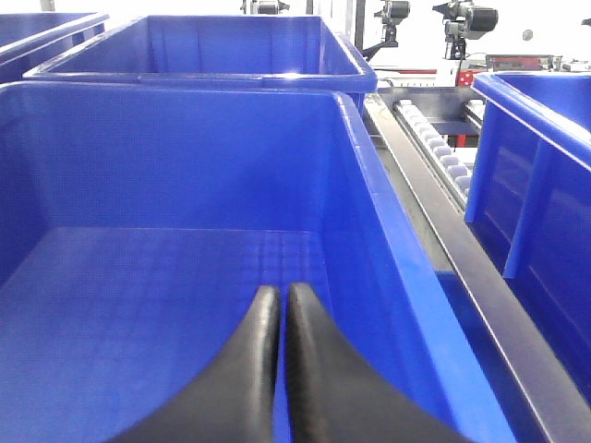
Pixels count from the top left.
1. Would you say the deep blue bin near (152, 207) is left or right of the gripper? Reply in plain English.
Easy: left.
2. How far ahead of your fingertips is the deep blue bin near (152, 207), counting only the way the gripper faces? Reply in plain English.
349 mm ahead.
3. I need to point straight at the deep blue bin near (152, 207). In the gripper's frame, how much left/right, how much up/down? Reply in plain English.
The gripper should go 134 mm left and 112 mm down.
